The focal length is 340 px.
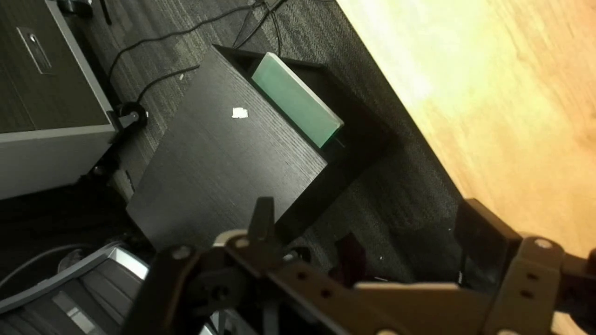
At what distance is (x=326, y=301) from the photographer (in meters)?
0.081

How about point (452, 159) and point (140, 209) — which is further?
point (140, 209)

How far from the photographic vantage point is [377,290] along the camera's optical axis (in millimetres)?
94

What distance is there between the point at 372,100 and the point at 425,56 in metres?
0.770

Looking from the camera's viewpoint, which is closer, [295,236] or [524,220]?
[524,220]

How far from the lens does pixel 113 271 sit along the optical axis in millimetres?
931

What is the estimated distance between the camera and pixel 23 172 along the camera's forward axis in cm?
121.5

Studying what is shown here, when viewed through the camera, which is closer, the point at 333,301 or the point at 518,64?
the point at 333,301

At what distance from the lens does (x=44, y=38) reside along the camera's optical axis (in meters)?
1.269

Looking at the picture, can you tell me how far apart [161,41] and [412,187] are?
109.0 cm

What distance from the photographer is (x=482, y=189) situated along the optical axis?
0.236 metres

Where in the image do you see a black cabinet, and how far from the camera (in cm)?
(223,154), 67.0 cm

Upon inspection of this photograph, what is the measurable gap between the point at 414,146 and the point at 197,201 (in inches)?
23.74

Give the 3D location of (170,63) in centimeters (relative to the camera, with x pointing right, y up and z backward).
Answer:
(-50.6, 41.7, -134.2)

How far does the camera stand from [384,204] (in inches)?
40.76

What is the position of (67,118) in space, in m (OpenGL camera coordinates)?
(-0.804, 0.177, -1.184)

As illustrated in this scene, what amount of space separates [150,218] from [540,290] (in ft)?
2.809

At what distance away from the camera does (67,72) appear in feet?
4.181
